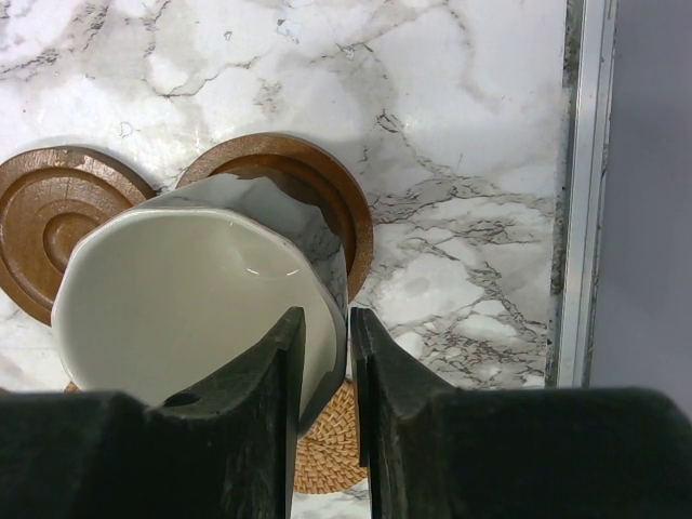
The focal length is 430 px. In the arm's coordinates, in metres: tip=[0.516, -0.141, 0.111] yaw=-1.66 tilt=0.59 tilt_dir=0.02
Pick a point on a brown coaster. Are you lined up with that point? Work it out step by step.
Brown coaster: at (58, 191)
Where the gripper would land: (328, 313)
Error right in the picture: about -0.151 m
Error up in the picture: about 0.032 m
Picture right, in the arm's axes = (cos(yaw), sin(yaw)) = (cos(-1.66), sin(-1.66)) = (-0.089, -0.996)
Picture up, in the arm's axes = (-sin(yaw), cos(yaw)) = (0.996, -0.089)
Move = error right * picture right + error up * picture up = -0.151 * (-0.089, -0.996) + 0.032 * (0.996, -0.089) = (0.045, 0.148) m
Target = tip + move = (0.516, -0.141) + (0.045, 0.148) = (0.561, 0.007) m
Length of the move = sqrt(0.045^2 + 0.148^2) = 0.155 m
Lined up (within 0.02 m)? 0.155 >= 0.02, so no
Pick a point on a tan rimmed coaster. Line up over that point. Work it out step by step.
Tan rimmed coaster: at (328, 469)
Where the gripper would land: (328, 313)
Error right in the picture: about -0.012 m
Error up in the picture: about -0.155 m
Picture right, in the arm's axes = (cos(yaw), sin(yaw)) = (cos(-1.66), sin(-1.66)) = (-0.089, -0.996)
Picture up, in the arm's axes = (-sin(yaw), cos(yaw)) = (0.996, -0.089)
Move = error right * picture right + error up * picture up = -0.012 * (-0.089, -0.996) + (-0.155) * (0.996, -0.089) = (-0.153, 0.026) m
Target = tip + move = (0.516, -0.141) + (-0.153, 0.026) = (0.363, -0.115) m
Length of the move = sqrt((-0.153)^2 + 0.026^2) = 0.155 m
Lined up to begin with (within 0.02 m)? 0.155 >= 0.02, so no
